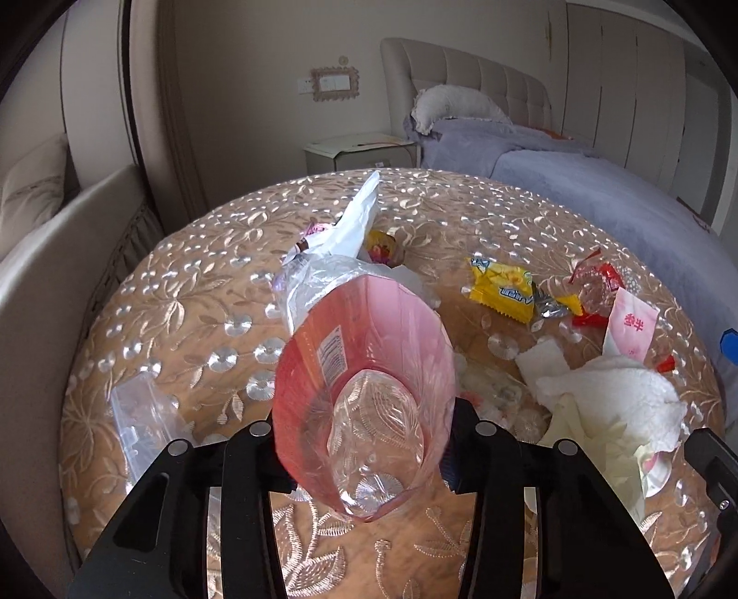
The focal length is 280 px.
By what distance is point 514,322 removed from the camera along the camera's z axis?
210 mm

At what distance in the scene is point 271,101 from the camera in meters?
1.038

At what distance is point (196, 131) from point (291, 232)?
1.166 m

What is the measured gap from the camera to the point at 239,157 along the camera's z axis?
113.0cm

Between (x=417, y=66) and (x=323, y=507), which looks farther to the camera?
(x=417, y=66)

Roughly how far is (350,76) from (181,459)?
1.671m

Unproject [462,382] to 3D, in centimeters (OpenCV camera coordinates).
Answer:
(5.9, 4.8, 17.3)

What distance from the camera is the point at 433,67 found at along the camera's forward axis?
3.903ft

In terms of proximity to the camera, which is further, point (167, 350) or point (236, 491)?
point (167, 350)

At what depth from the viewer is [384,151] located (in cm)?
116.9

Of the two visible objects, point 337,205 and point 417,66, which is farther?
point 417,66

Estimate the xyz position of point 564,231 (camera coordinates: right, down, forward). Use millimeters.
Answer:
(286, -114, 337)

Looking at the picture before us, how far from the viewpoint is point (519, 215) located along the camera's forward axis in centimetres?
36.2

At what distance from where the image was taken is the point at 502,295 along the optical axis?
188 millimetres

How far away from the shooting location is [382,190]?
0.421m

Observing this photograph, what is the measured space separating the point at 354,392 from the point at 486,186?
17.82 inches

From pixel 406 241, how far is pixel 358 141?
117.7cm

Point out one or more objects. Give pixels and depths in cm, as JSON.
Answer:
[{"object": "red plastic cup", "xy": [365, 392], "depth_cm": 16.9}]
